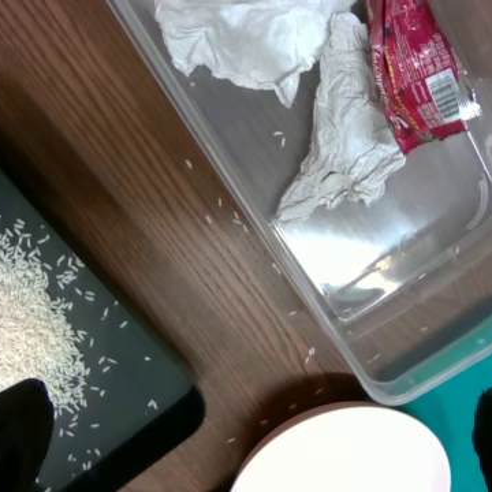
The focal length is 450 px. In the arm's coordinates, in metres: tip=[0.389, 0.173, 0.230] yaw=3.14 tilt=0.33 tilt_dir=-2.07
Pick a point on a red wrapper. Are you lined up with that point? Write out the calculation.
Red wrapper: at (417, 69)
Where the gripper would land: (212, 239)
Offset right in the picture ≈ 0.129 m
Offset up in the picture ≈ 0.114 m
Picture right, in the arm's axes = (cos(yaw), sin(yaw)) = (cos(3.14), sin(3.14)) = (-1.000, 0.002)
Picture up, in the arm's axes = (-sin(yaw), cos(yaw)) = (-0.002, -1.000)
Move = offset right * picture right + offset up * picture up = 0.129 * (-1.000, 0.002) + 0.114 * (-0.002, -1.000) = (-0.129, -0.114) m
Target = tip + move = (0.389, 0.173) + (-0.129, -0.114) = (0.260, 0.059) m
Distance to move = sqrt((-0.129)^2 + (-0.114)^2) = 0.172 m
Lined up (within 0.02 m)? 0.172 >= 0.02, so no
